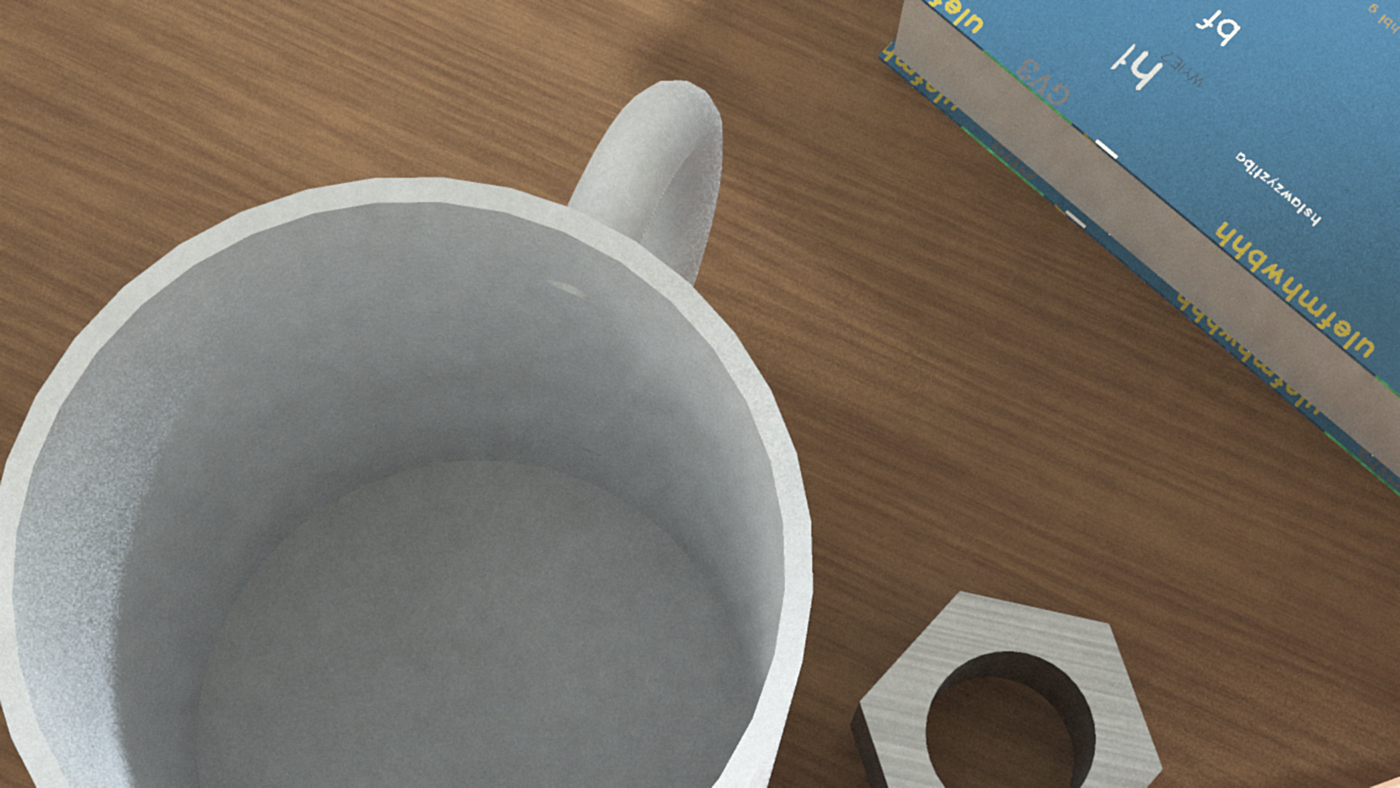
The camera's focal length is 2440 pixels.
Depth to the mug at (415,499), please. (Unit: centimeters)
37.8 cm.
Between the surface at (494,623) and the mug at (415,499), what's the distance? (Unit: centimeters)
2.3 cm.
Depth estimate for the surface at (223,615), please. (Unit: centimeters)
37.0 cm.
Looking from the camera, how much further away is the surface at (637,83) than the surface at (199,362)? (Unit: centimeters)
10.6 cm.
How far is the surface at (508,347) from where the picture was taken? (Unit: centimeters)
32.4 cm.
